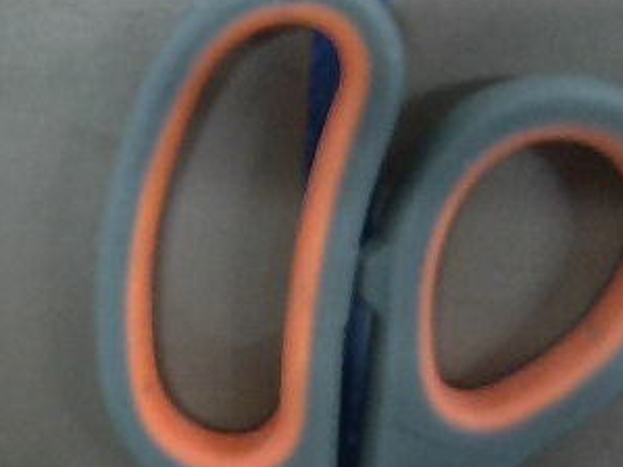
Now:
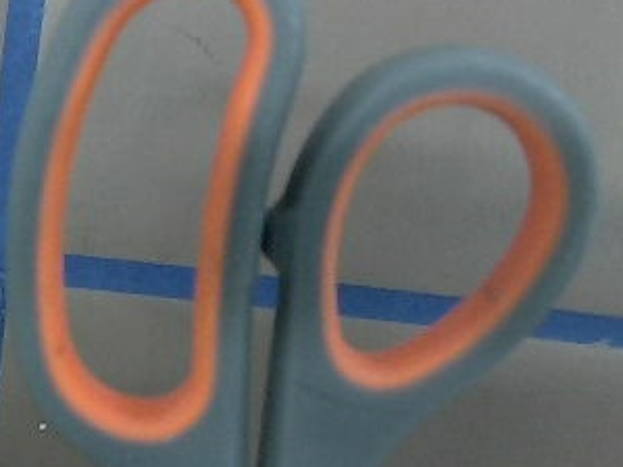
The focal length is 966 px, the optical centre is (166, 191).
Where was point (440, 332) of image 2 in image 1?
moved
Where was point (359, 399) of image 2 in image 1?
moved
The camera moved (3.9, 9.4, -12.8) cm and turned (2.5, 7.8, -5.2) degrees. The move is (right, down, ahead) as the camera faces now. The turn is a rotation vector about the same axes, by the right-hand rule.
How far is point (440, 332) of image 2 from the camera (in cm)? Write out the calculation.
Match in image 1: it moved, so can't triangulate
Depth by eye ≈ 14.6 cm
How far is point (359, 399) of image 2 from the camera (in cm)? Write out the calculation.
Match in image 1: it moved, so can't triangulate
Depth by eye ≈ 13.6 cm
